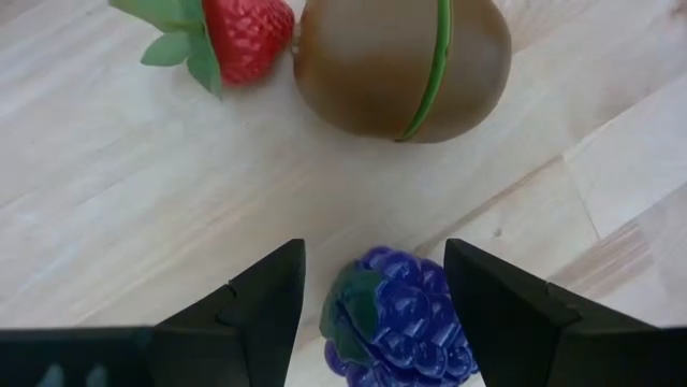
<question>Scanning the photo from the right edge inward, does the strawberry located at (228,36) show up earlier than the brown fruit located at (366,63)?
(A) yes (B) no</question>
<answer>B</answer>
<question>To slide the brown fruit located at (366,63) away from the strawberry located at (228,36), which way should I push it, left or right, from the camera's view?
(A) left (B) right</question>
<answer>B</answer>
